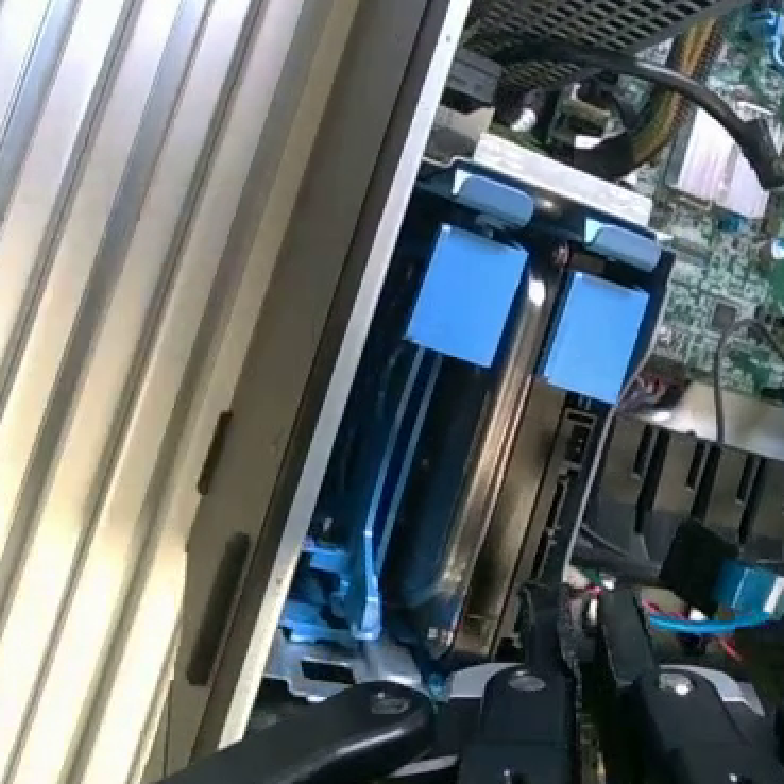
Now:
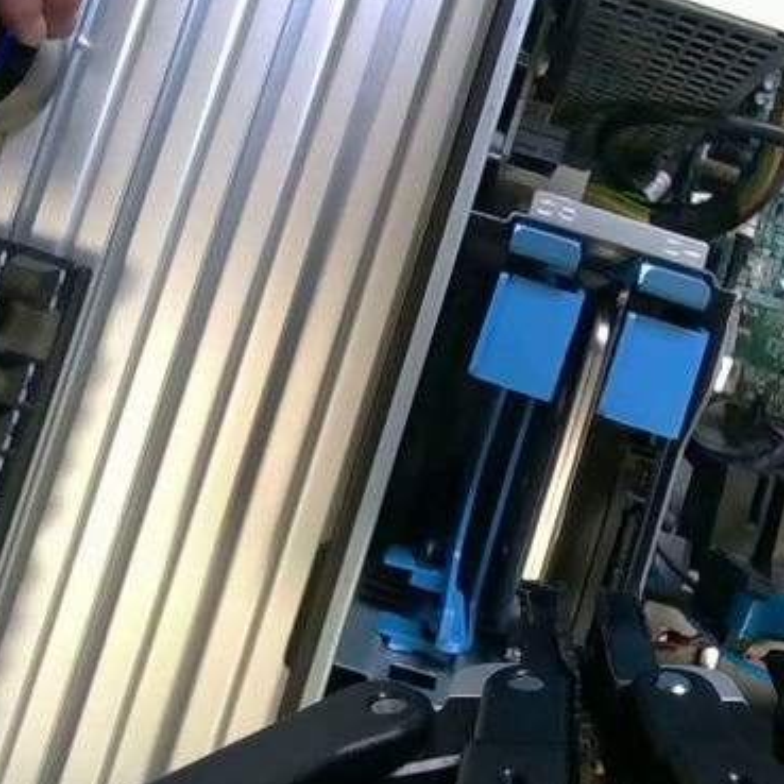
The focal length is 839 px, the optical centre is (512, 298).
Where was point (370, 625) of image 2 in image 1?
hidden
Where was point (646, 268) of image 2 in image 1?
[594, 224]
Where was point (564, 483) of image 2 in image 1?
[497, 452]
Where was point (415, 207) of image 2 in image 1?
[254, 130]
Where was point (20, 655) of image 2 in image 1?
out of view
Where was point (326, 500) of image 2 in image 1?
[149, 462]
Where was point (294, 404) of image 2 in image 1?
[108, 355]
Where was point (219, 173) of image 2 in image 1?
[5, 74]
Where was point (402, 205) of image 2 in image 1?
[239, 127]
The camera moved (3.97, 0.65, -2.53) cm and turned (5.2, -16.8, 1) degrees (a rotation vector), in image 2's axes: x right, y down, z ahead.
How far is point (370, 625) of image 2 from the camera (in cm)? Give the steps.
Same point in image 1: hidden, so can't triangulate
Depth ≈ 22.2 cm
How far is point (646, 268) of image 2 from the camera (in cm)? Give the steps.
Same point in image 1: (594, 224)
Lens distortion: small
With the camera's turn undone = (594, 224) rotated by (-5.2, 16.8, -1) degrees = (856, 294)
Disparity in x = 856 − 646 = 210 px
Pixels from centre = 856 − 512 = 344 px
Depth = (focal length × move right − pixels from centre × move ahead) / disparity = (839 × 3.97 − 344 × (-2.53)) / 210 = (3330.83 − (-870.32)) / 210 = 4201.15 / 210 = 20.0 cm
